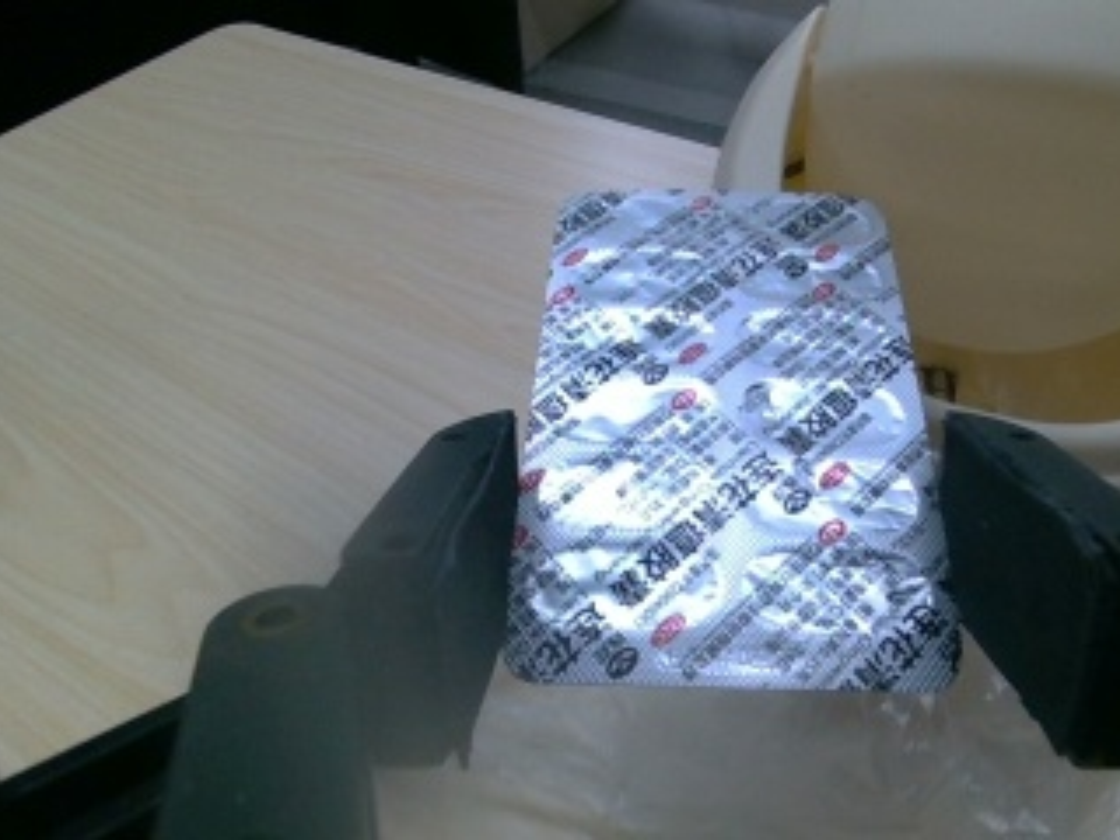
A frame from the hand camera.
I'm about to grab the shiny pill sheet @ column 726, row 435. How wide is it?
approx. 5.0 cm
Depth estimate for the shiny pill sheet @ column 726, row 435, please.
approx. 9.2 cm
